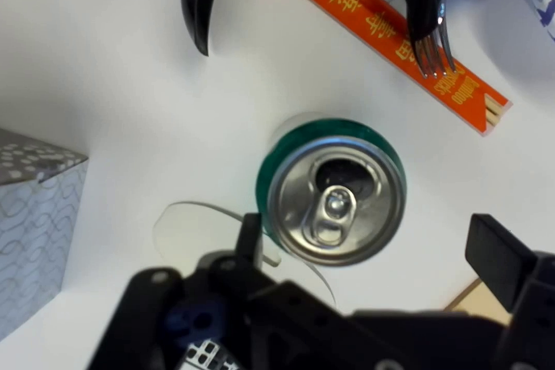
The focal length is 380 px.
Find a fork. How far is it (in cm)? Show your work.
Location: (426, 20)
Endpoints: (410, 39), (447, 32)
Span in the image = √((447 - 410)² + (39 - 32)²) = 38 px
Actual span ≈ 2.5 cm
Distance = focal length × actual span / span in the image = 380 × 2.5 / 38 = 25.0 cm
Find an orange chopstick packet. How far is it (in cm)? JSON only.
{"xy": [364, 13], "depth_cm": 25.1}
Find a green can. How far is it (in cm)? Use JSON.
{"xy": [332, 183], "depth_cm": 19.8}
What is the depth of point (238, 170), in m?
0.276
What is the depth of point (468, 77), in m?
0.263
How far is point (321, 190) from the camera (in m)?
0.198
